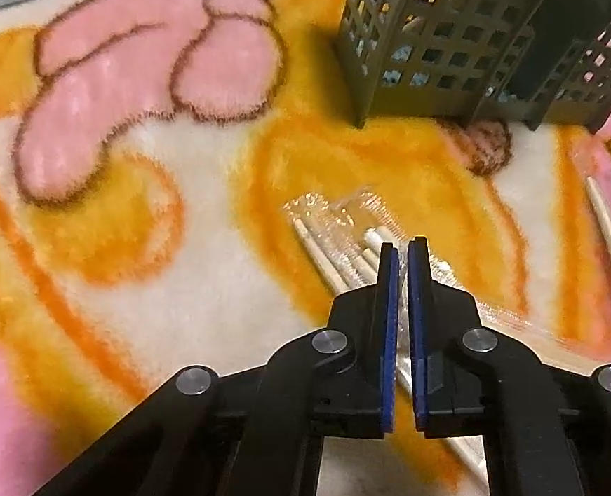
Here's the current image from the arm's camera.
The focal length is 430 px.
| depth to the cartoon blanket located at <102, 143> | 16.3 centimeters |
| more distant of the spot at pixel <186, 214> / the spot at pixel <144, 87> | the spot at pixel <144, 87> |
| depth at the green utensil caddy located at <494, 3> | 14.2 centimeters |
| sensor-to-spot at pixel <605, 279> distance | 17.1 centimeters |
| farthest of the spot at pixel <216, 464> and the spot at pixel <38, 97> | the spot at pixel <38, 97> |
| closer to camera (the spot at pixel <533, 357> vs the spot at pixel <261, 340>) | the spot at pixel <533, 357> |
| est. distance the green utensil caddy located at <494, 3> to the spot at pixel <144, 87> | 15.9 centimeters |
